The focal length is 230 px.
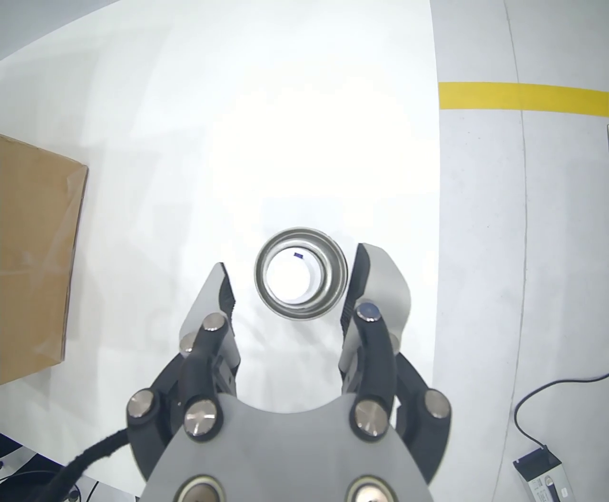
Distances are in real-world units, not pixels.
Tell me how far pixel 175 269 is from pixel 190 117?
5.89 inches

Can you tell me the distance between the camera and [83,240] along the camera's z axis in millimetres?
241

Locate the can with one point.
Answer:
[301, 278]

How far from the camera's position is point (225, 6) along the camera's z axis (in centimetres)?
20.6

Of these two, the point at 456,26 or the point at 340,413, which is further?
the point at 456,26

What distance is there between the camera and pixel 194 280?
21.7 cm

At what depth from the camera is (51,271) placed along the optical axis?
223mm

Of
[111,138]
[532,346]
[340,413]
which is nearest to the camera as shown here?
[340,413]

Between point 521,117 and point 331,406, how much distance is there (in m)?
1.065

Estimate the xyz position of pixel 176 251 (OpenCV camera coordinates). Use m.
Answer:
(-0.121, 0.001, 0.220)

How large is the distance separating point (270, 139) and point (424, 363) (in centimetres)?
22.8

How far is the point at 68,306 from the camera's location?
9.73 inches

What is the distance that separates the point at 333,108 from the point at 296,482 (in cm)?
22.5

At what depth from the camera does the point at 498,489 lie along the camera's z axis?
25.90 inches

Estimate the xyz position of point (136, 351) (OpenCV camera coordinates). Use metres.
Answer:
(-0.170, 0.104, 0.230)

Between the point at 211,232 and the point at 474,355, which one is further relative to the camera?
the point at 474,355

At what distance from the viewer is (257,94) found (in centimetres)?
20.2

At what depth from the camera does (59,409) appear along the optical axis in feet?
0.827
